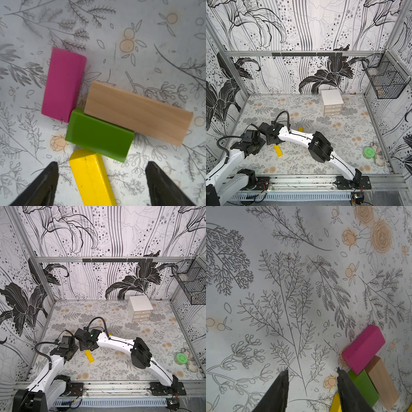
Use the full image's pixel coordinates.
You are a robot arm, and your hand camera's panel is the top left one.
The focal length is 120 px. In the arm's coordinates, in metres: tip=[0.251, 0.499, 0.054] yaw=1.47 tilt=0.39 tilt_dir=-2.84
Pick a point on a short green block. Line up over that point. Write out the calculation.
Short green block: at (99, 135)
Going straight down, the gripper lands at: (106, 152)
Error right in the image ≈ -0.008 m
Error up in the image ≈ 0.015 m
Image right, in the arm's axes = (cos(yaw), sin(yaw)) = (cos(1.47), sin(1.47)) = (0.101, 0.995)
Image up, in the arm's axes = (-sin(yaw), cos(yaw)) = (-0.995, 0.101)
Move = error right × image right + error up × image up = -0.008 × (0.101, 0.995) + 0.015 × (-0.995, 0.101) = (-0.016, -0.006) m
Goal = tip + move = (0.251, 0.499) + (-0.016, -0.006) = (0.235, 0.493) m
Distance to move = √((-0.016)² + (-0.006)²) = 0.017 m
Lined up already (within 0.02 m)? 0.017 < 0.02, so yes
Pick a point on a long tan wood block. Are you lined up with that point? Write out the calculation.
Long tan wood block: at (138, 113)
Going straight down, the gripper lands at: (106, 152)
Error right in the image ≈ 0.026 m
Error up in the image ≈ 0.037 m
Image right, in the arm's axes = (cos(yaw), sin(yaw)) = (cos(1.47), sin(1.47)) = (0.101, 0.995)
Image up, in the arm's axes = (-sin(yaw), cos(yaw)) = (-0.995, 0.101)
Move = error right × image right + error up × image up = 0.026 × (0.101, 0.995) + 0.037 × (-0.995, 0.101) = (-0.034, 0.030) m
Goal = tip + move = (0.251, 0.499) + (-0.034, 0.030) = (0.217, 0.529) m
Distance to move = √((-0.034)² + 0.030²) = 0.045 m
Lined up (within 0.02 m)? 0.045 ≥ 0.02, so no
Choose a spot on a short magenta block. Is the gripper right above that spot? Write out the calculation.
Short magenta block: at (64, 85)
Going straight down, the gripper lands at: (106, 152)
Error right in the image ≈ -0.040 m
Error up in the image ≈ 0.058 m
Image right, in the arm's axes = (cos(yaw), sin(yaw)) = (cos(1.47), sin(1.47)) = (0.101, 0.995)
Image up, in the arm's axes = (-sin(yaw), cos(yaw)) = (-0.995, 0.101)
Move = error right × image right + error up × image up = -0.040 × (0.101, 0.995) + 0.058 × (-0.995, 0.101) = (-0.062, -0.034) m
Goal = tip + move = (0.251, 0.499) + (-0.062, -0.034) = (0.189, 0.465) m
Distance to move = √((-0.062)² + (-0.034)²) = 0.071 m
Lined up (within 0.02 m)? 0.071 ≥ 0.02, so no
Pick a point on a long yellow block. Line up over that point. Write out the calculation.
Long yellow block: at (92, 178)
Going straight down, the gripper lands at: (106, 152)
Error right in the image ≈ -0.014 m
Error up in the image ≈ -0.028 m
Image right, in the arm's axes = (cos(yaw), sin(yaw)) = (cos(1.47), sin(1.47)) = (0.101, 0.995)
Image up, in the arm's axes = (-sin(yaw), cos(yaw)) = (-0.995, 0.101)
Move = error right × image right + error up × image up = -0.014 × (0.101, 0.995) + (-0.028) × (-0.995, 0.101) = (0.026, -0.017) m
Goal = tip + move = (0.251, 0.499) + (0.026, -0.017) = (0.277, 0.482) m
Distance to move = √(0.026² + (-0.017)²) = 0.031 m
Lined up already (within 0.02 m)? 0.031 ≥ 0.02, so no
